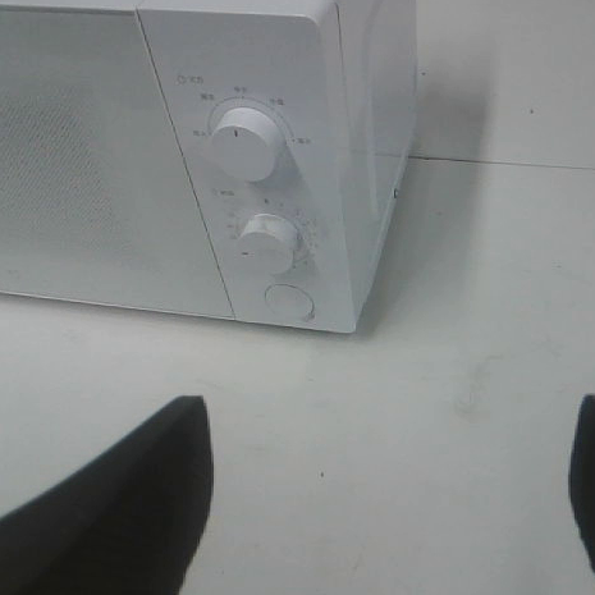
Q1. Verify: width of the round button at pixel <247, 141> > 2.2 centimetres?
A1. yep

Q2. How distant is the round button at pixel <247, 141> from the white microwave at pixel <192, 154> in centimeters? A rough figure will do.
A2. 5 centimetres

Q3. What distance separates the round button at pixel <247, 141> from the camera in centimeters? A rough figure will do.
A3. 34 centimetres

